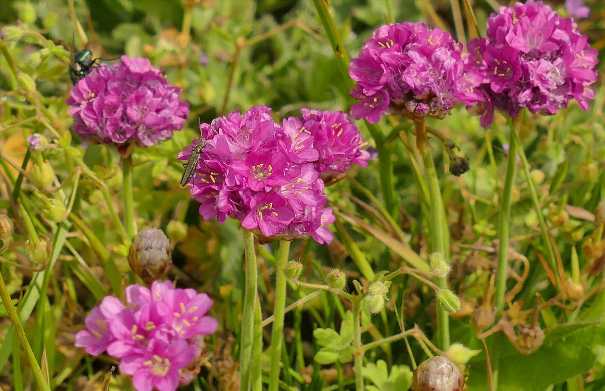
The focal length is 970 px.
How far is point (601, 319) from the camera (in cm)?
17.2
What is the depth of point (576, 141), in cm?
22.1
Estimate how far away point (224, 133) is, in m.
0.139
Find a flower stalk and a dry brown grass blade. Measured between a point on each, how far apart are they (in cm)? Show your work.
Flower stalk: at (504, 219), depth ≈ 17.3 cm
Dry brown grass blade: at (388, 241), depth ≈ 17.7 cm
Offset in the image plane ≈ 2.1 cm
Depth offset = 17.7 − 17.3 = 0.4 cm
Total distance = √(offset in the image plane² + depth offset²) = √(2.1² + 0.4²) = 2.1 cm
